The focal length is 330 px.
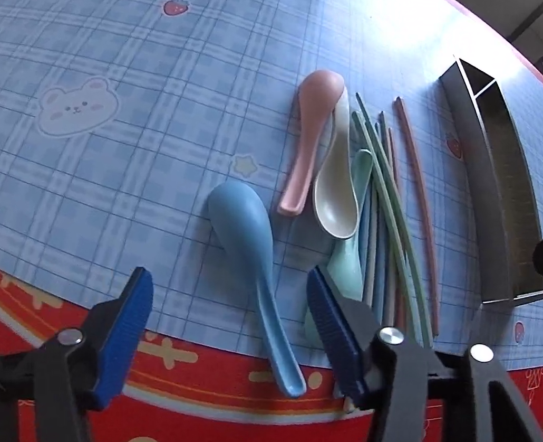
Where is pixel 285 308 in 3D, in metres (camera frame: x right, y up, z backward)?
(0.010, -0.058, -0.213)

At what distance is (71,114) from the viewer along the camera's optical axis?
0.649ft

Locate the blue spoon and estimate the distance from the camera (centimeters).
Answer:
[240,223], 20.0 centimeters

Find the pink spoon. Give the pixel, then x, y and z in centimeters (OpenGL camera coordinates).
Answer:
[310,129], at (3.1, 7.0, -24.2)

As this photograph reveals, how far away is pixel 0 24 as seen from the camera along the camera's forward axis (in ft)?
0.62

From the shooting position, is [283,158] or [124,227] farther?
[283,158]

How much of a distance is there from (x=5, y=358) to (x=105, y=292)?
124 mm

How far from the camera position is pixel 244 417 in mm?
185

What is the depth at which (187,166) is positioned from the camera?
0.22 m

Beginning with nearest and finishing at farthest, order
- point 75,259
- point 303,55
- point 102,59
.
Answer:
1. point 75,259
2. point 102,59
3. point 303,55

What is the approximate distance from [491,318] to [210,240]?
29.3 centimetres

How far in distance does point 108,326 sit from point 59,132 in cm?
18.3

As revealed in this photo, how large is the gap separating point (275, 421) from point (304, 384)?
3.6 cm

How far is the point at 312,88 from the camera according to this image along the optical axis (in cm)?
24.6

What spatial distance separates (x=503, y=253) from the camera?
9.78 inches

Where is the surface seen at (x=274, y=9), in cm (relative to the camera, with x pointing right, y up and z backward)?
(1.0, 21.9, -28.8)

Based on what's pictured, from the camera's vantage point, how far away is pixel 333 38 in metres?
0.30

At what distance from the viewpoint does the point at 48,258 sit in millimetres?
171

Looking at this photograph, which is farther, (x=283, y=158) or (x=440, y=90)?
(x=440, y=90)
